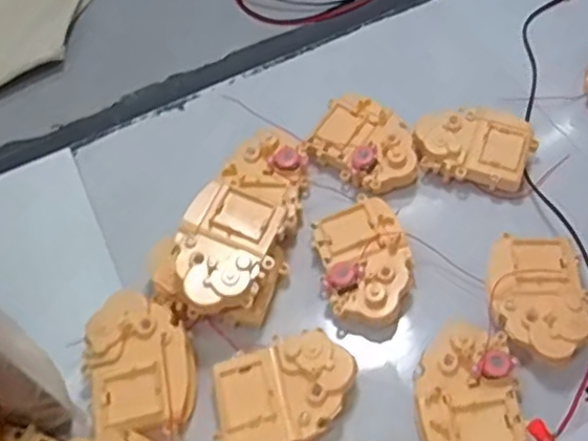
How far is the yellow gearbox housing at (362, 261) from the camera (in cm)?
53.2
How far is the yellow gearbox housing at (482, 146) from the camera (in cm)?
58.9
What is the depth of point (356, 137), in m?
0.576
